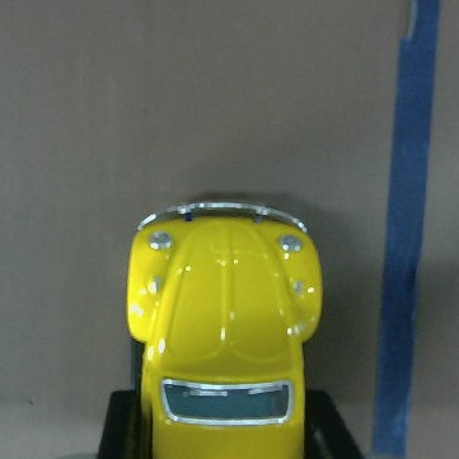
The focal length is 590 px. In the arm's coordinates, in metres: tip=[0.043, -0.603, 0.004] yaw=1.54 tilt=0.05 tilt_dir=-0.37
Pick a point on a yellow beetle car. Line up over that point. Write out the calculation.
Yellow beetle car: pixel (224, 287)
Going straight down, the gripper lands at: (218, 425)
Gap right in the picture ~ 0.002 m
Gap up in the picture ~ 0.042 m
Picture right, in the arm's axes = (cos(yaw), sin(yaw)) = (cos(1.54), sin(1.54)) = (0.031, 1.000)
Picture up, in the arm's axes = (-sin(yaw), cos(yaw)) = (-1.000, 0.031)
Move = gap right * picture right + gap up * picture up = 0.002 * (0.031, 1.000) + 0.042 * (-1.000, 0.031) = (-0.042, 0.003) m
Target = tip + move = (0.043, -0.603) + (-0.042, 0.003) = (0.001, -0.600) m
Length of the move = sqrt((-0.042)**2 + 0.003**2) = 0.042 m
Already lined up (within 0.02 m)? 0.042 >= 0.02, so no
